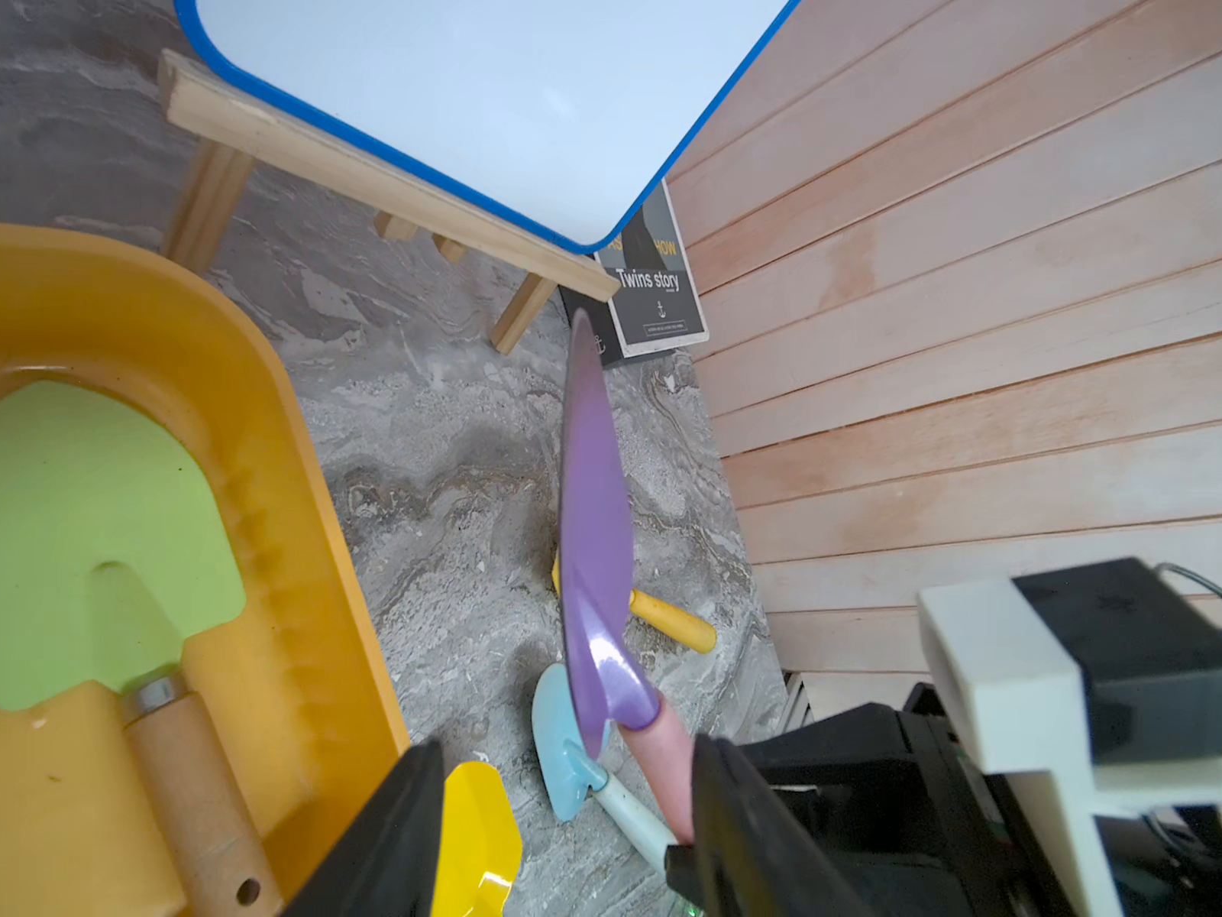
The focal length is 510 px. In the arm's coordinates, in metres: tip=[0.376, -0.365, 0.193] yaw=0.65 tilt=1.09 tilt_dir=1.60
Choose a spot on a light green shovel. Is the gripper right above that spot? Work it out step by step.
Light green shovel: pixel (77, 523)
Going straight down, the gripper lands at: (247, 709)
Gap right in the image ≈ -0.064 m
Gap up in the image ≈ 0.059 m
Image right, in the arm's axes = (cos(yaw), sin(yaw)) = (cos(0.65), sin(0.65)) = (0.796, 0.605)
Image up, in the arm's axes = (-sin(yaw), cos(yaw)) = (-0.605, 0.796)
Move = gap right × image right + gap up × image up = -0.064 × (0.796, 0.605) + 0.059 × (-0.605, 0.796) = (-0.087, 0.008) m
Goal = tip + move = (0.376, -0.365) + (-0.087, 0.008) = (0.289, -0.357) m
Distance to move = √((-0.087)² + 0.008²) = 0.087 m
Lined up (within 0.02 m)? 0.087 ≥ 0.02, so no
